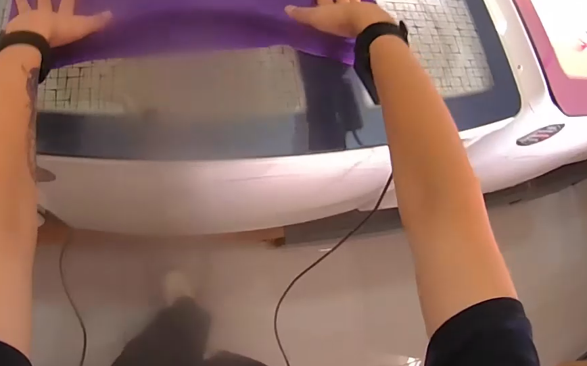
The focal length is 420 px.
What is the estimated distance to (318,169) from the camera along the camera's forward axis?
836mm

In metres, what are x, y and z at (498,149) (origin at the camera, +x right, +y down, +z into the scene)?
(0.411, -0.043, 0.754)

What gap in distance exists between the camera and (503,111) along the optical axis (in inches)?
25.17

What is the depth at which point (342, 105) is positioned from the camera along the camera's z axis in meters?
0.554

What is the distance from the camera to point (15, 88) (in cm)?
28.4

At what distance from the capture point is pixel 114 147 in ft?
1.721

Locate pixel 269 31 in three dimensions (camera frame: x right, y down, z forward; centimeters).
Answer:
(-2.8, -19.7, 51.9)

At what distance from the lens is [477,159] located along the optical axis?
0.772 metres

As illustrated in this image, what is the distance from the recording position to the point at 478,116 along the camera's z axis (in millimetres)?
634

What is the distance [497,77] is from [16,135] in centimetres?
69.4

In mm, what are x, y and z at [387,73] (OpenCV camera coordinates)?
(96, -103, 394)

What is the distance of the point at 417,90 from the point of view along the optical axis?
360 mm

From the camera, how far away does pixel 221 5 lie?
50.3 centimetres
